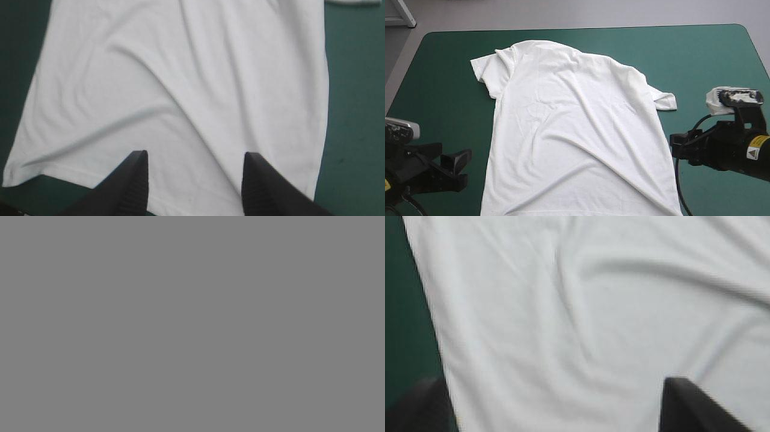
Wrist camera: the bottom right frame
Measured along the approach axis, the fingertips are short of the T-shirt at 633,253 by 34.3 cm.
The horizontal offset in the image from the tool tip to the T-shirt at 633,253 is 8.1 cm right.
